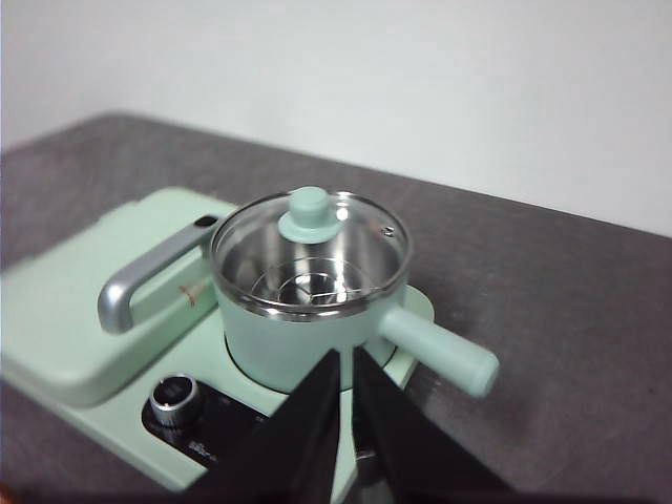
**Question:** How far off are the gripper fingertips from the steamer located at (306, 337)? Round it.
**Answer:** I estimate 8 inches.

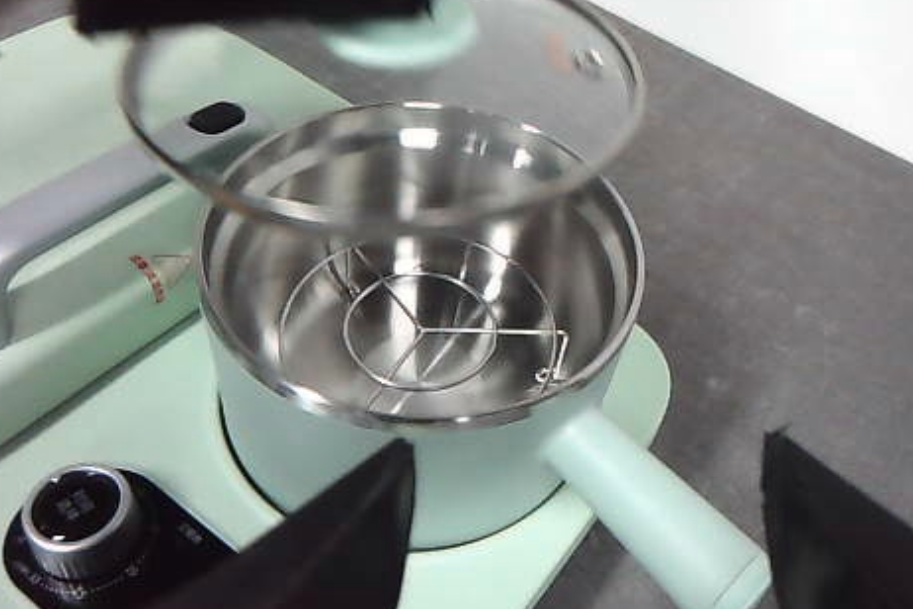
**Question:** How far off are the gripper fingertips from the steamer located at (433, 356)? Round it.
**Answer:** I estimate 10 inches.

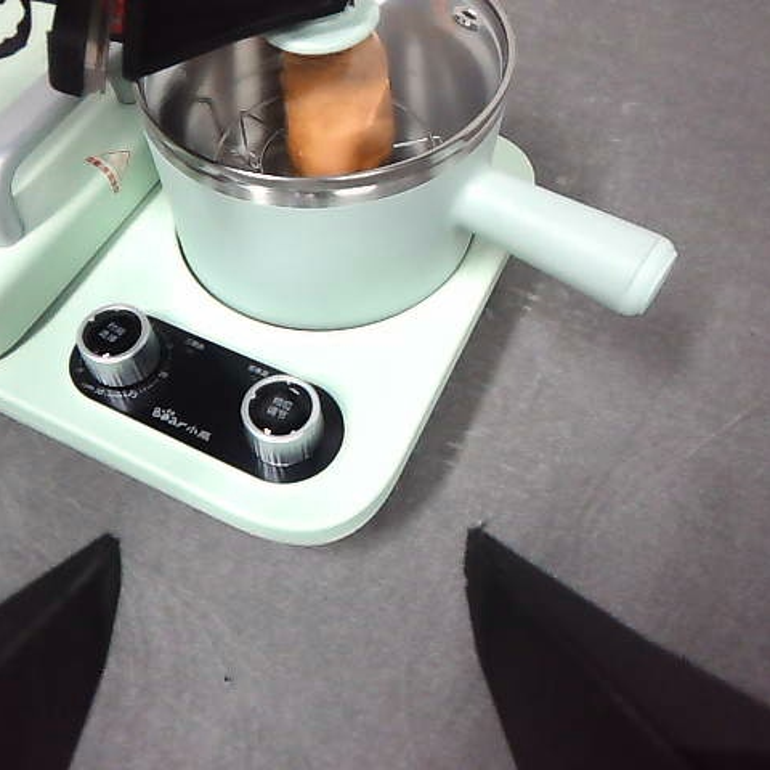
**Question:** How far off are the gripper fingertips from the lid located at (445, 64)? Round it.
**Answer:** I estimate 11 inches.

